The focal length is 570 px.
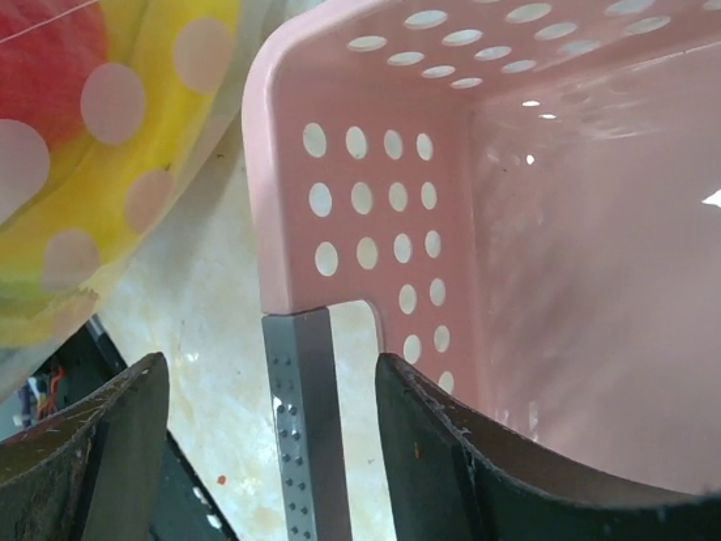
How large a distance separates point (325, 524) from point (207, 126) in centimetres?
15.7

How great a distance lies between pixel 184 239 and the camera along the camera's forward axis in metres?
0.295

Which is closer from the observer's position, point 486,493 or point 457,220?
point 486,493

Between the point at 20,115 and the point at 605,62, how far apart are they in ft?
0.547

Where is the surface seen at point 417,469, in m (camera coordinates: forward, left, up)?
(0.108, -0.010, -0.038)

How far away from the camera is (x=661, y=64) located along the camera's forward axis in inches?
6.33

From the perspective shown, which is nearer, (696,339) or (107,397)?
(107,397)

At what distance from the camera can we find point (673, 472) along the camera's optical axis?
0.549 feet

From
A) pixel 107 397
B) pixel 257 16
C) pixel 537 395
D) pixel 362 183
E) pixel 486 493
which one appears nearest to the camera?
pixel 486 493

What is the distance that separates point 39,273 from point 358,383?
0.128 meters

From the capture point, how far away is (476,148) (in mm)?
193

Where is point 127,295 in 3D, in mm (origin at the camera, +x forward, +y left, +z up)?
(338, 146, -16)

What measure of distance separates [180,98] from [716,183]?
167mm

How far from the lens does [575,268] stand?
0.583ft

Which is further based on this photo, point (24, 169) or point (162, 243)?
point (162, 243)

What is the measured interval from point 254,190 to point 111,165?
0.078 metres

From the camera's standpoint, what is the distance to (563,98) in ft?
0.577

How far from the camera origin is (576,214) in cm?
17.6

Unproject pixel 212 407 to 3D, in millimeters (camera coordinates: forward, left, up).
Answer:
(294, 80, -73)

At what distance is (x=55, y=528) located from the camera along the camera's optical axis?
6.7 centimetres

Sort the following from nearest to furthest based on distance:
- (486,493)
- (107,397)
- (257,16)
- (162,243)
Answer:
(486,493) < (107,397) < (257,16) < (162,243)

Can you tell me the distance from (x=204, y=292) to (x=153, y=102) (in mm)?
120

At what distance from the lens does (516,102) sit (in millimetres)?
184
